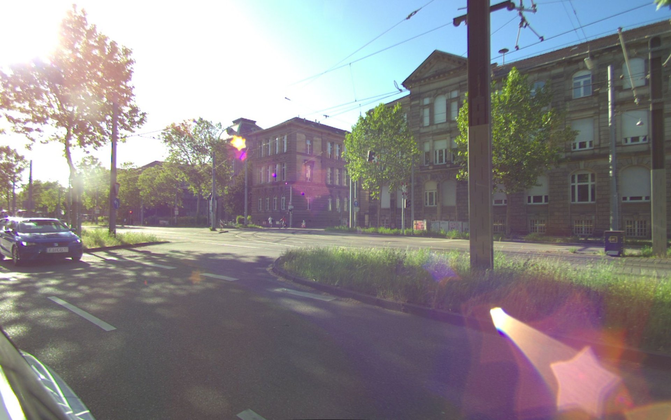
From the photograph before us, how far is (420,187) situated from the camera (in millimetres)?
39616

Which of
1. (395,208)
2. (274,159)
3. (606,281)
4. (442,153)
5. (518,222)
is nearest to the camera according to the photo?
(606,281)

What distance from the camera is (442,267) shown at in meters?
7.86

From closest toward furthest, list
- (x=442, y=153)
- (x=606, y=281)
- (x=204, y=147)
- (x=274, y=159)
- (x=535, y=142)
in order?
1. (x=606, y=281)
2. (x=535, y=142)
3. (x=442, y=153)
4. (x=204, y=147)
5. (x=274, y=159)

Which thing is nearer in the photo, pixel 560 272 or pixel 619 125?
pixel 560 272

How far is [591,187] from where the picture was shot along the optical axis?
29861mm

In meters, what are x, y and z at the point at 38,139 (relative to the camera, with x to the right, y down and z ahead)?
(-16.77, -3.86, 20.01)

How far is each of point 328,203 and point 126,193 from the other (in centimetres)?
4353

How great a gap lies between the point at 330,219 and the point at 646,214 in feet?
141

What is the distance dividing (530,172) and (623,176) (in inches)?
349

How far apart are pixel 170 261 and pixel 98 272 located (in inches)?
95.5

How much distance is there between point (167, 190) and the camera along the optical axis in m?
65.1

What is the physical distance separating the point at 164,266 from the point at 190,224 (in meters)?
50.1

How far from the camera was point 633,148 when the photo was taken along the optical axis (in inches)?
1092

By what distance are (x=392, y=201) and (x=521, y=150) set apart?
20.6m

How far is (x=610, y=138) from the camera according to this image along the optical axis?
2408 cm

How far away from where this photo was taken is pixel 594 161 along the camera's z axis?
2937 cm

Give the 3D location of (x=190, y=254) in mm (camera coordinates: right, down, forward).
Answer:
(-5466, 1746, 13626)

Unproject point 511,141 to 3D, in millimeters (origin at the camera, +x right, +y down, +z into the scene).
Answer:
(12436, -4493, 24003)

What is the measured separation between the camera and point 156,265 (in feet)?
35.5

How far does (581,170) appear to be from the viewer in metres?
30.3

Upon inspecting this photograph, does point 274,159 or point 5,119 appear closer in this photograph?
point 5,119

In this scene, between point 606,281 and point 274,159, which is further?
point 274,159
